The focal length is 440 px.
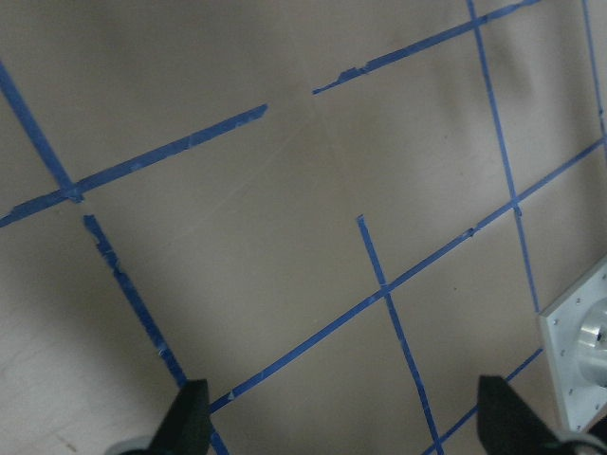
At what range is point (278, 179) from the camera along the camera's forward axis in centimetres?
42.9

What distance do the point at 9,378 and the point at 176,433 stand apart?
0.308 m

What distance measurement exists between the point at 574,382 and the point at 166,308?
68.7cm

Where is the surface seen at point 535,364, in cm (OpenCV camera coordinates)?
(36.0, 21.3, 69.0)

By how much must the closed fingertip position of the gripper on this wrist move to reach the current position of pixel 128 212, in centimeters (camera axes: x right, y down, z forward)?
(-16.0, -7.1, 20.6)

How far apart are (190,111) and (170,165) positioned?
0.050m

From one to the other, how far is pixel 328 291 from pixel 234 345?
0.115 m

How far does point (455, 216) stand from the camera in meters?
0.559

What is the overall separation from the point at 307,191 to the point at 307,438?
0.905 feet

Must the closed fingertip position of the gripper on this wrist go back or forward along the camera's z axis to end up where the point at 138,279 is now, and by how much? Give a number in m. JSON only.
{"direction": "forward", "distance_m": 0.218}

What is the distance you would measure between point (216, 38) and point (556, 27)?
49.6 centimetres

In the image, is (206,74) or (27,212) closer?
(27,212)

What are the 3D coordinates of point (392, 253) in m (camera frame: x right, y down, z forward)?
(0.101, 0.028, 0.515)

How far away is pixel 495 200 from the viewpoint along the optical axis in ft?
1.942

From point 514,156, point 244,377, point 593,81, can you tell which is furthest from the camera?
point 593,81

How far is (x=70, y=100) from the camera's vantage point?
33.5cm

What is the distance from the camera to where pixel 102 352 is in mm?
372

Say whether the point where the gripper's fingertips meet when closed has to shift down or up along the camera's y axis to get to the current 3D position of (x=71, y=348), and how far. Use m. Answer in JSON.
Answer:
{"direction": "down", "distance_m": 0.040}

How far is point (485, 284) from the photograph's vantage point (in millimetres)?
605

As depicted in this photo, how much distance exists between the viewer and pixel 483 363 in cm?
62.5

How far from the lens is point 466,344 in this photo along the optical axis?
602mm

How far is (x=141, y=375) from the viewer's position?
0.390 meters

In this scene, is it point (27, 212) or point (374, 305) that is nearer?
point (27, 212)

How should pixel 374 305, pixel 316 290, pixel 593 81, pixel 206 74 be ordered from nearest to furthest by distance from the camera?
pixel 206 74 < pixel 316 290 < pixel 374 305 < pixel 593 81

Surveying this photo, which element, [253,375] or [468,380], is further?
[468,380]

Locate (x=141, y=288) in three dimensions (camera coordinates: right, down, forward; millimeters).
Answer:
(-142, 51, 380)

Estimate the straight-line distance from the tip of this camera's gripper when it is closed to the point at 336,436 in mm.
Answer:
396
